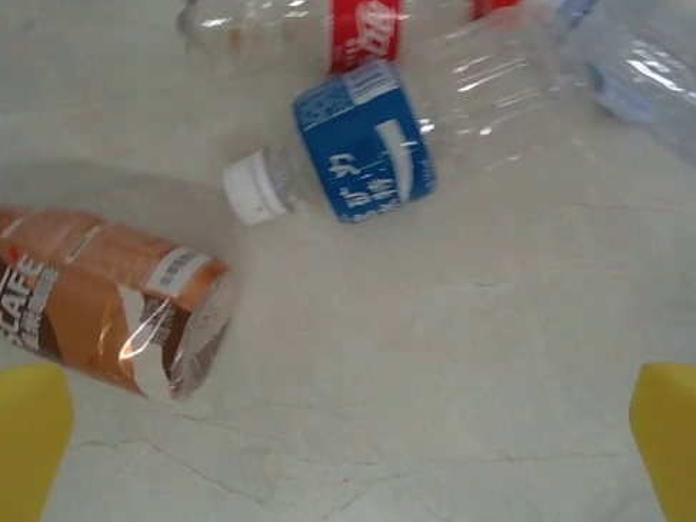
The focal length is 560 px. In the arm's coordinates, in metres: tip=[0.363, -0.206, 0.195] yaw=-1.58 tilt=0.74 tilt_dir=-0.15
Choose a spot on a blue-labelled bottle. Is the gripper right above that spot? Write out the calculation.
Blue-labelled bottle: pixel (369, 163)
Where the gripper would land: (300, 359)
Gap right in the image: about 0.023 m
Gap up in the image: about 0.077 m
Image right, in the arm's axes = (cos(yaw), sin(yaw)) = (cos(-1.58), sin(-1.58)) = (-0.009, -1.000)
Image up, in the arm's axes = (-sin(yaw), cos(yaw)) = (1.000, -0.009)
Move = gap right * image right + gap up * image up = 0.023 * (-0.009, -1.000) + 0.077 * (1.000, -0.009) = (0.077, -0.024) m
New position = tip + move = (0.363, -0.206) + (0.077, -0.024) = (0.440, -0.230) m
Length of the move = sqrt(0.077^2 + (-0.024)^2) = 0.081 m
Lined up (within 0.02 m)? 0.081 >= 0.02, so no
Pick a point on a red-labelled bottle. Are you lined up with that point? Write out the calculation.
Red-labelled bottle: pixel (362, 0)
Where the gripper would land: (300, 359)
Gap right in the image: about 0.021 m
Gap up in the image: about 0.148 m
Image right, in the arm's axes = (cos(yaw), sin(yaw)) = (cos(-1.58), sin(-1.58)) = (-0.009, -1.000)
Image up, in the arm's axes = (-sin(yaw), cos(yaw)) = (1.000, -0.009)
Move = gap right * image right + gap up * image up = 0.021 * (-0.009, -1.000) + 0.148 * (1.000, -0.009) = (0.148, -0.022) m
New position = tip + move = (0.363, -0.206) + (0.148, -0.022) = (0.511, -0.228) m
Length of the move = sqrt(0.148^2 + (-0.022)^2) = 0.150 m
Lined up (within 0.02 m)? 0.150 >= 0.02, so no
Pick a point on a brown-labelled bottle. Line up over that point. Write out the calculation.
Brown-labelled bottle: pixel (70, 301)
Where the gripper would land: (300, 359)
Gap right in the image: about -0.087 m
Gap up in the image: about 0.022 m
Image right, in the arm's axes = (cos(yaw), sin(yaw)) = (cos(-1.58), sin(-1.58)) = (-0.009, -1.000)
Image up, in the arm's axes = (-sin(yaw), cos(yaw)) = (1.000, -0.009)
Move = gap right * image right + gap up * image up = -0.087 * (-0.009, -1.000) + 0.022 * (1.000, -0.009) = (0.023, 0.087) m
New position = tip + move = (0.363, -0.206) + (0.023, 0.087) = (0.386, -0.119) m
Length of the move = sqrt(0.023^2 + 0.087^2) = 0.090 m
Lined up before moving (within 0.02 m)? 0.090 >= 0.02, so no
